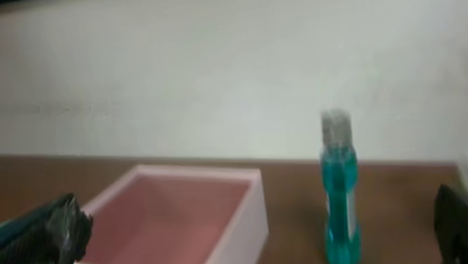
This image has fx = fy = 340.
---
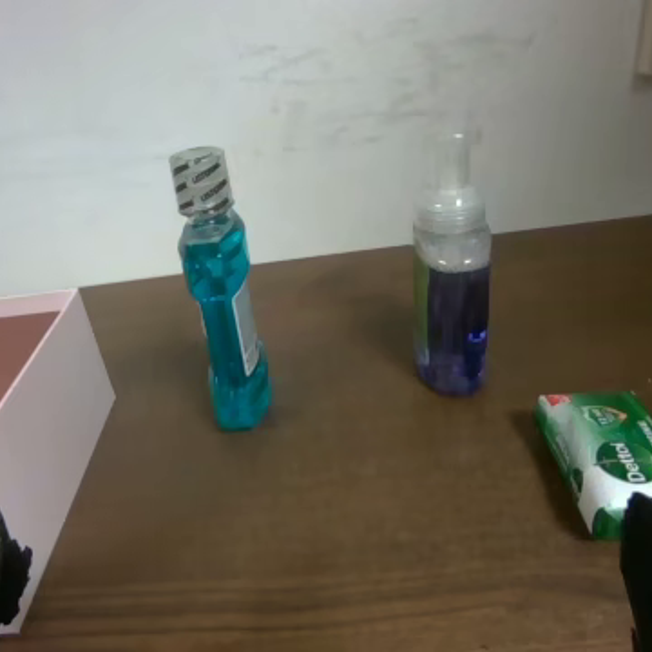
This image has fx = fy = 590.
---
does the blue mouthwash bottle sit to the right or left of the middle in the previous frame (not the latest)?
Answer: Right.
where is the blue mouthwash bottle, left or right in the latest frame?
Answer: Left.
